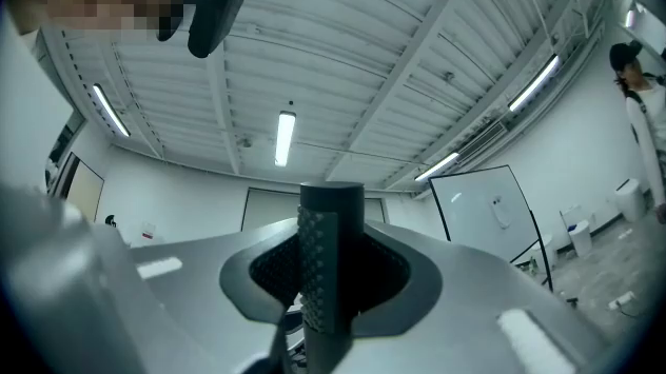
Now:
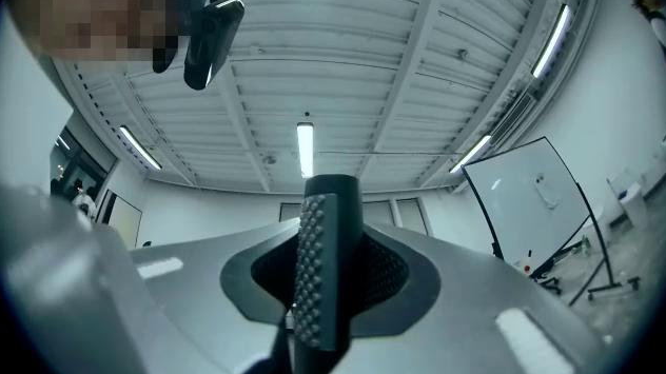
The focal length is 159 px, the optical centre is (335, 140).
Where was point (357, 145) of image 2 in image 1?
[334, 142]
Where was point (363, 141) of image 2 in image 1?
[339, 138]
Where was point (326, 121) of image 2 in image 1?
[308, 114]
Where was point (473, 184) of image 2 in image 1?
[436, 196]
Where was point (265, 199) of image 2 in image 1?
[232, 181]
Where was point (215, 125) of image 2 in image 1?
[193, 98]
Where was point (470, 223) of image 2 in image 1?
[427, 229]
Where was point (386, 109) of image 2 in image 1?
[368, 112]
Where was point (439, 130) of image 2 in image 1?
[413, 140]
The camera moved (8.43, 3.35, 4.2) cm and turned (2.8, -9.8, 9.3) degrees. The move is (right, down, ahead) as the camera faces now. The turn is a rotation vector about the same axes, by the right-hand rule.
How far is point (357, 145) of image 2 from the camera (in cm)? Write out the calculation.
Same point in image 1: (334, 142)
Lens distortion: small
Without the rotation = (334, 142) rotated by (-2.8, 9.8, -9.3) degrees = (362, 148)
Disparity in x = 362 − 357 = 5 px, too small to triangulate
Depth ≈ 261.4 cm
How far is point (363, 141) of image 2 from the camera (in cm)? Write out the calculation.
Same point in image 1: (339, 138)
Lens distortion: small
Without the rotation = (339, 138) rotated by (-2.8, 9.8, -9.3) degrees = (367, 143)
Disparity in x = 367 − 363 = 4 px, too small to triangulate
Depth ≈ 253.9 cm
